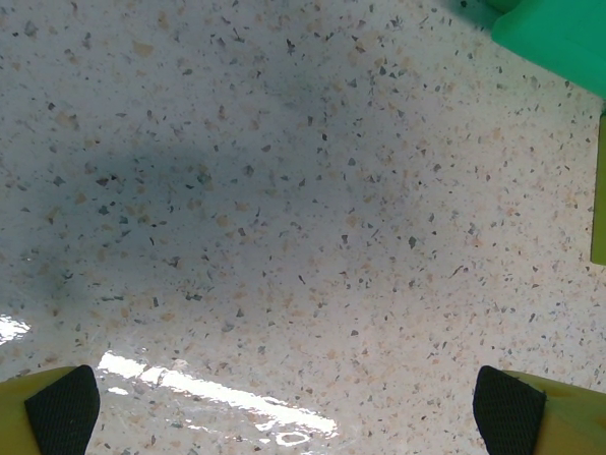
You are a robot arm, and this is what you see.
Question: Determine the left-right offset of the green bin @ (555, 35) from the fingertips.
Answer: 7.6 cm right.

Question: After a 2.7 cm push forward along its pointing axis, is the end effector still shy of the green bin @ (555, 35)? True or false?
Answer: True.

